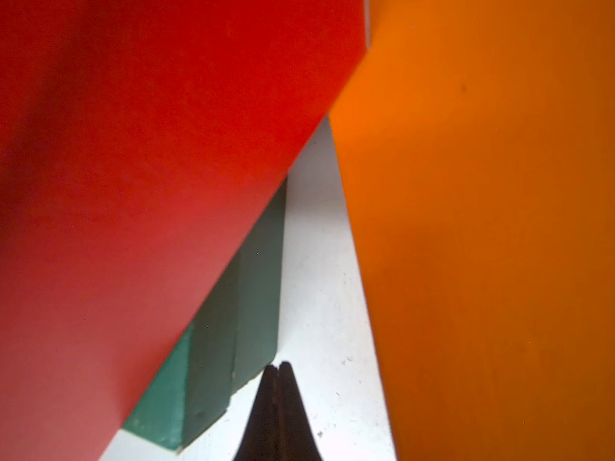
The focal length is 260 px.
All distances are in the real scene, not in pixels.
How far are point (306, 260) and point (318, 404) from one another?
0.104 meters

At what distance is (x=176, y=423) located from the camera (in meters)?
0.106

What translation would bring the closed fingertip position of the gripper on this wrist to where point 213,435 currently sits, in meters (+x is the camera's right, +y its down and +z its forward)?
(-0.075, 0.117, 0.125)

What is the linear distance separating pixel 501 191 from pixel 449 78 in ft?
0.127

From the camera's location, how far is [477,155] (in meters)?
0.086

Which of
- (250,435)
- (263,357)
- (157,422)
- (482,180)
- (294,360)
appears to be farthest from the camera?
(294,360)

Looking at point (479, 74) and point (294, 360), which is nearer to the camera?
point (479, 74)

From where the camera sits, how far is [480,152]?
86 mm

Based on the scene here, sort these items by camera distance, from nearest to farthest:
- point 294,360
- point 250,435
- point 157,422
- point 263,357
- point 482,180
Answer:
point 250,435
point 482,180
point 157,422
point 263,357
point 294,360

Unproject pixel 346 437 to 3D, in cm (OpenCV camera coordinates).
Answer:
(2.8, 14.1, 19.3)

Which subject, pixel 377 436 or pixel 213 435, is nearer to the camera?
pixel 377 436

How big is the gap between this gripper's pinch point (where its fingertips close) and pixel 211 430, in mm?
187

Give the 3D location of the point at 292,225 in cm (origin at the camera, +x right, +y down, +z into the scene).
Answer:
(-1.5, -0.4, 22.6)

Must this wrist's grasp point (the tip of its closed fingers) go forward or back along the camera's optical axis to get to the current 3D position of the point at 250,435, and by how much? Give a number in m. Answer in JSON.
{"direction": "back", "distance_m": 0.032}

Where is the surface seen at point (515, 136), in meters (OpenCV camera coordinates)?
(0.061, -0.026, 0.083)

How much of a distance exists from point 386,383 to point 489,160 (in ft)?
0.236

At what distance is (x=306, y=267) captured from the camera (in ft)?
0.714

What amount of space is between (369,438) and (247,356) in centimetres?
10.7

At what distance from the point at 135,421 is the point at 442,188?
156 millimetres

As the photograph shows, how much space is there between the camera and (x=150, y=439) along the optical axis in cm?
10.8

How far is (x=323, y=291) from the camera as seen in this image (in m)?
0.212

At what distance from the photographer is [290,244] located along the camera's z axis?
0.224 metres

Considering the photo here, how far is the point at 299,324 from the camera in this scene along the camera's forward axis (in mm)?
213

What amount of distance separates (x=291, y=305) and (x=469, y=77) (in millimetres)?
178

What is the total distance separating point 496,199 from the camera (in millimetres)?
83

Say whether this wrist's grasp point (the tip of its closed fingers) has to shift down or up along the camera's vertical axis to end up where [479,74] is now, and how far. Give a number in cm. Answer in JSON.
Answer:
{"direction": "up", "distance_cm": 9.7}

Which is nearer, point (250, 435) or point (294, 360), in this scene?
point (250, 435)
